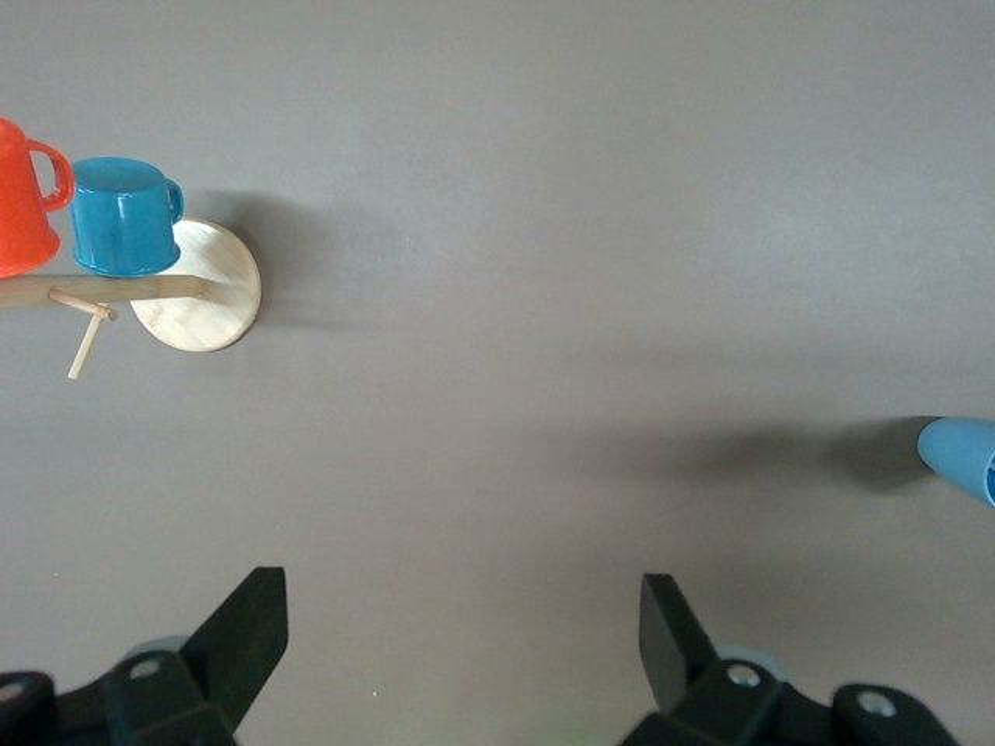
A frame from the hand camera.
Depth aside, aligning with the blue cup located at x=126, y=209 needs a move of 26.6 cm to the left and 16.3 cm up.
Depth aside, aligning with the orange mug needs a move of 25.8 cm to the left and 12.5 cm up.
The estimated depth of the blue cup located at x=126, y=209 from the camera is 43.8 cm.
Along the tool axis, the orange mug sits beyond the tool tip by 18.5 cm.
